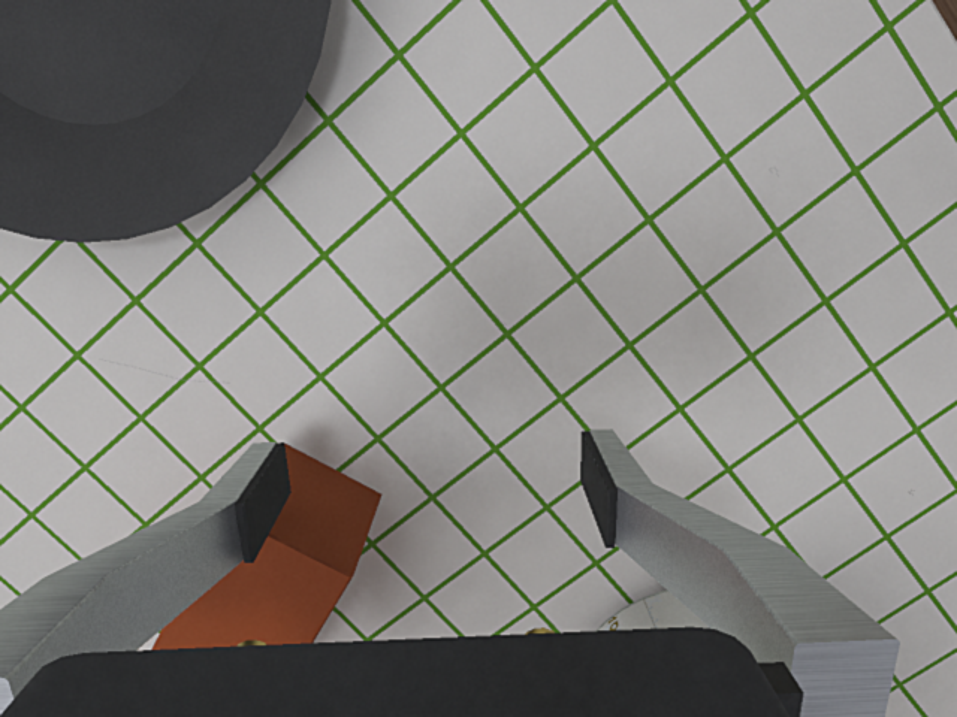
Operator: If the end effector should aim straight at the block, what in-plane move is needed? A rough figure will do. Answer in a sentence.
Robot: Pointing the fingers straight at the block calls for a shift of 37 mm left and 24 mm down.
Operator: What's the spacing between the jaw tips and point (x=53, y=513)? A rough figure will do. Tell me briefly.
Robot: Straight-line range from the fingertips to point (x=53, y=513): 138 mm.
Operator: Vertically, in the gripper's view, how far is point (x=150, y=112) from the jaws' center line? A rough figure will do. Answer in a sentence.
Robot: Viewed through the wrist-mounted camera, point (x=150, y=112) is displaced vertically from the gripper's boresight by 86 mm up.
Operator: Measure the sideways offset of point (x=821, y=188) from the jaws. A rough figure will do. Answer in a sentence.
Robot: Taken left-right from the claw, point (x=821, y=188) is located 110 mm right.
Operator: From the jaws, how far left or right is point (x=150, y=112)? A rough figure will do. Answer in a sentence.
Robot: The left-right offset of point (x=150, y=112) with respect to the end effector is 77 mm left.
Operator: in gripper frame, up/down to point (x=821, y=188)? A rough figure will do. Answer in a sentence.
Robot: To bring the jaws onto point (x=821, y=188) vertically in the wrist view, the gripper should travel 66 mm up.
